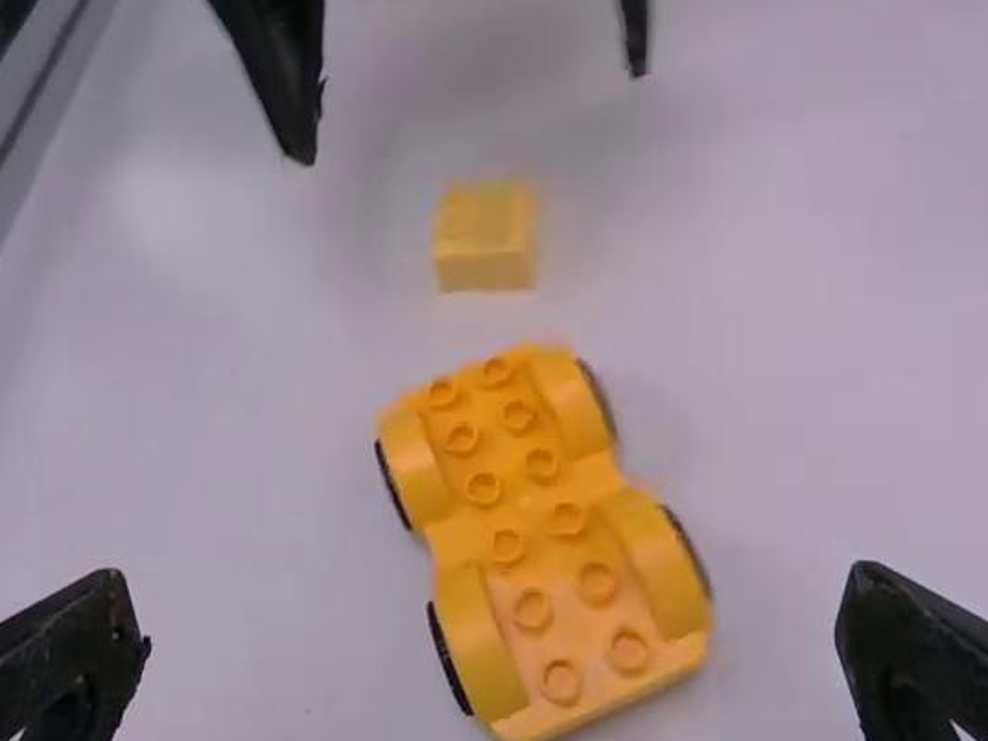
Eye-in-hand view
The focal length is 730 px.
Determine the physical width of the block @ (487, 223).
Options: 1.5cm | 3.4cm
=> 3.4cm
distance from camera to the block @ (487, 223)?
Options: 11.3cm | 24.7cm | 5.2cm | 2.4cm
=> 24.7cm
